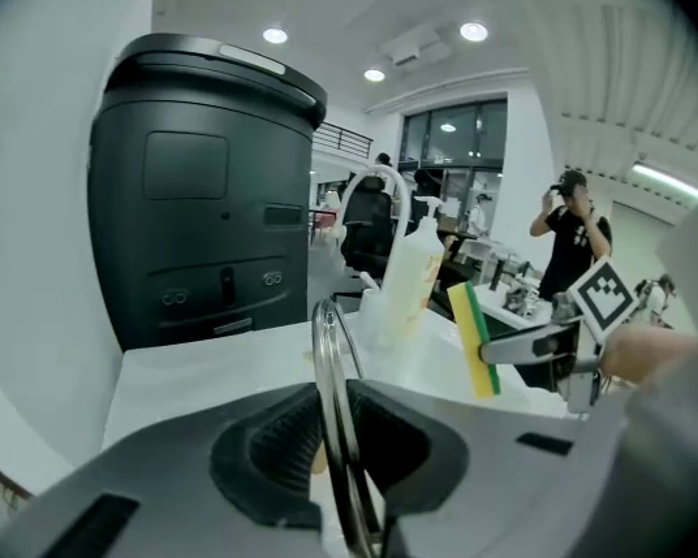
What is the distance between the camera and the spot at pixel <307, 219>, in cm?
51.5
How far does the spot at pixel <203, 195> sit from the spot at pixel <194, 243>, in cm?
9.3
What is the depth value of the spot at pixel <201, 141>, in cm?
24.9
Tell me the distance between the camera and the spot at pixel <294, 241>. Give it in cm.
48.5
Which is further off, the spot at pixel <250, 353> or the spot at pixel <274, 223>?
spot at pixel <274, 223>
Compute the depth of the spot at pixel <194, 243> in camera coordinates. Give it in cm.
30.3
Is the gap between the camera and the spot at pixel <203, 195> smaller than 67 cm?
Yes
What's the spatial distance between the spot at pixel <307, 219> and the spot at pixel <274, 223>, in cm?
11.7
